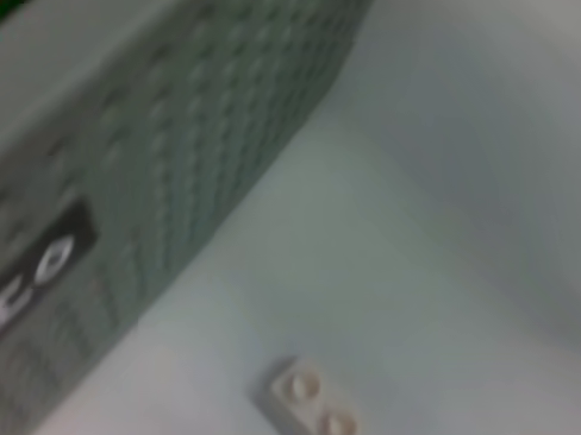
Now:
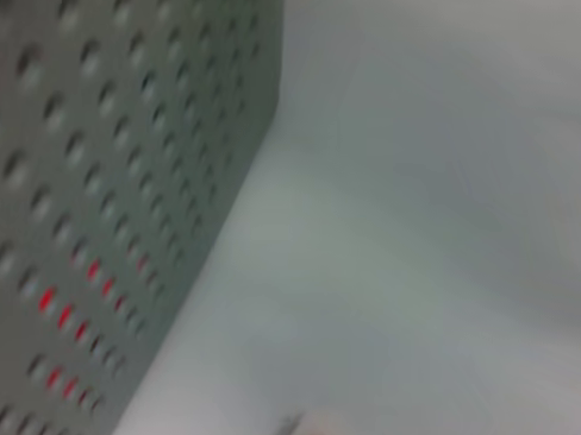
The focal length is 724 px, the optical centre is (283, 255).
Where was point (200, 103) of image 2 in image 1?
[308, 53]
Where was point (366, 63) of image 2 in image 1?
[421, 63]
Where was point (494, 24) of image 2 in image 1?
[538, 61]
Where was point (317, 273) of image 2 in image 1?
[338, 236]
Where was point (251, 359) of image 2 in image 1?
[264, 296]
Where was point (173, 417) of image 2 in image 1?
[183, 328]
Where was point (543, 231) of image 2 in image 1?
[539, 251]
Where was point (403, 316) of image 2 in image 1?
[404, 293]
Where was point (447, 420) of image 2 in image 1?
[422, 390]
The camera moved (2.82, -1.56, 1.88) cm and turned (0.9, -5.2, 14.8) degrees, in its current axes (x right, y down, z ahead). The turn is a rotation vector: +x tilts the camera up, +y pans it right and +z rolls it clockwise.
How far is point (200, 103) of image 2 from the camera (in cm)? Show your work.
Same point in image 1: (308, 53)
Lens distortion: small
With the camera's turn undone = (308, 53) rotated by (-0.9, 5.2, -14.8) degrees = (322, 56)
Shift in x = 322 − 200 = 122 px
Pixels from centre = 322 − 283 = 39 px
Depth = (focal length × move right − pixels from centre × move ahead) / shift = (724 × 2.82 − 39 × 1.88) / 122 = (2041.68 − 73.32) / 122 = 1968.36 / 122 = 16.1 cm
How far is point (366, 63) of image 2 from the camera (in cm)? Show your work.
Same point in image 1: (421, 63)
Lens distortion: small
With the camera's turn undone = (421, 63) rotated by (-0.9, 5.2, -14.8) degrees = (435, 34)
Shift in x = 435 − 366 = 69 px
Pixels from centre = 435 − 283 = 152 px
Depth = (focal length × move right − pixels from centre × move ahead) / shift = (724 × 2.82 − 152 × 1.88) / 69 = (2041.68 − 285.76) / 69 = 1755.92 / 69 = 25.4 cm
